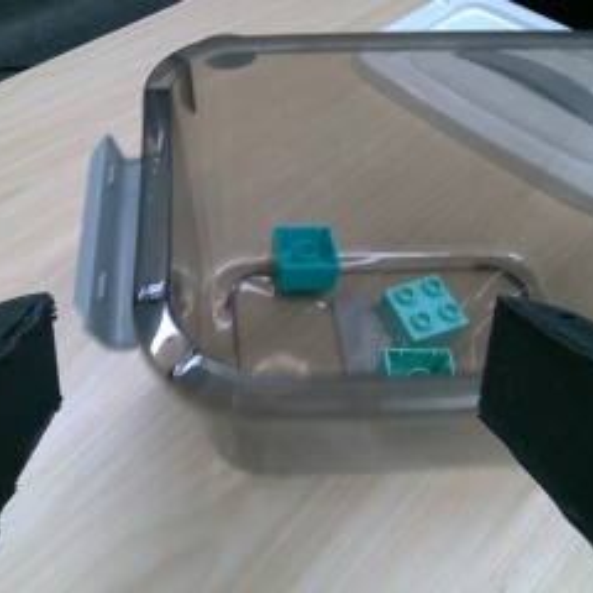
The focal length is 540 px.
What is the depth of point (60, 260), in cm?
32.0
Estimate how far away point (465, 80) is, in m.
0.239
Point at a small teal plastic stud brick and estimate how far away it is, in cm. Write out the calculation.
Pixel: (305, 245)
Edge pixels: (277, 258), (337, 258)
Size in pixels = 337 - 277 = 60 px
Real size ≈ 3.2 cm
Distance = focal length * real size / size in pixels = 540 * 3.2 / 60 = 28.8 cm
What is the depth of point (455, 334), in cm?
27.5
